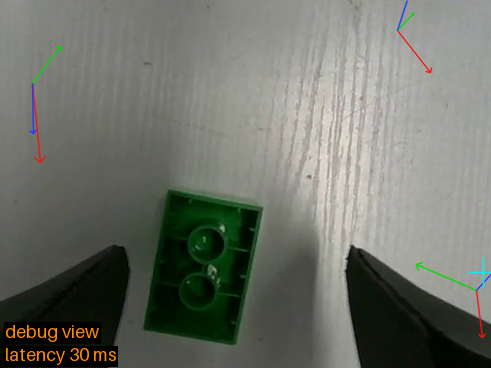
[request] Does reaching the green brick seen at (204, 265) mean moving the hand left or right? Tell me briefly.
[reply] Going by the photo, left.
